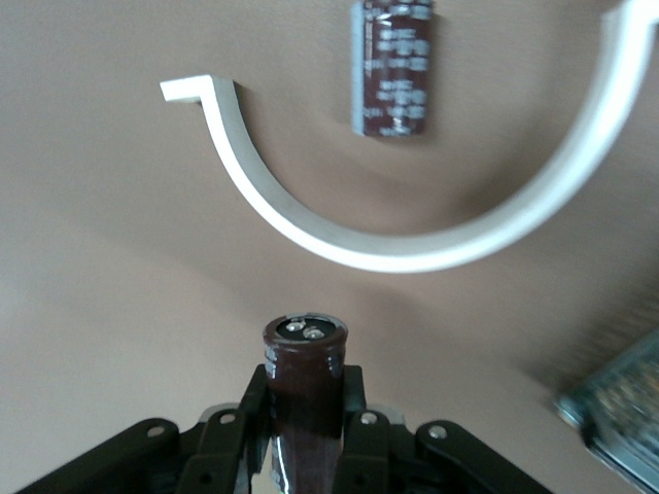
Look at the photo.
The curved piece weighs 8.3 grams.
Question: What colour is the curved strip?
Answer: White

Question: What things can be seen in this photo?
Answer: Two capacitors, a curved strip, a clear-looking container, a black gripper

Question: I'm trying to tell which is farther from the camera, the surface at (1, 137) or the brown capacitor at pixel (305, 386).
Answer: surface at (1, 137)

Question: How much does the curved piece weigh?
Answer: 8.3 grams

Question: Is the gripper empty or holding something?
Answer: The gripper is holding a capacitor between its fingers.

